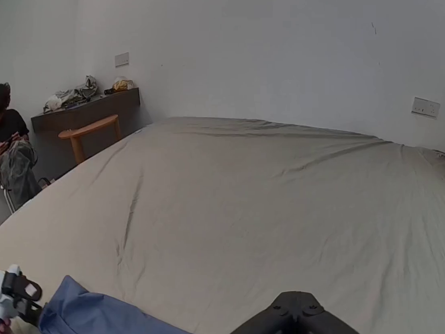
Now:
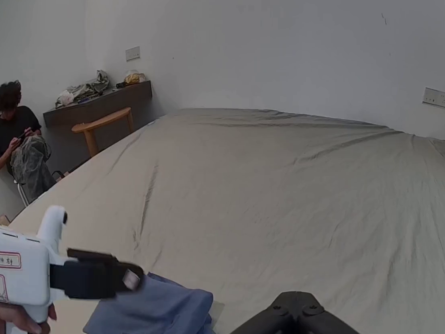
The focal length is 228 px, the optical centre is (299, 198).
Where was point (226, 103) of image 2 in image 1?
[214, 112]
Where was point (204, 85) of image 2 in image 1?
[192, 93]
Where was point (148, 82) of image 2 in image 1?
[136, 90]
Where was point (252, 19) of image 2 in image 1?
[242, 27]
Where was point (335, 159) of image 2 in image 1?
[324, 170]
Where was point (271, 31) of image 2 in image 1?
[261, 40]
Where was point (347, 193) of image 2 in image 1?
[337, 206]
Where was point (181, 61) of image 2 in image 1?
[170, 69]
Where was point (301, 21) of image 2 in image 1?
[291, 30]
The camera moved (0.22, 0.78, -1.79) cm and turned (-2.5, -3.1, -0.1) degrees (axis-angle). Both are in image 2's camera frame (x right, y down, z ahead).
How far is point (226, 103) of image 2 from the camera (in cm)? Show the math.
In image 1: (214, 112)
Lens distortion: too large to triangulate
Depth ≈ 141.1 cm
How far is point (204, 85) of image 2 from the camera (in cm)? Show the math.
In image 1: (192, 93)
Lens distortion: too large to triangulate
Depth ≈ 135.2 cm
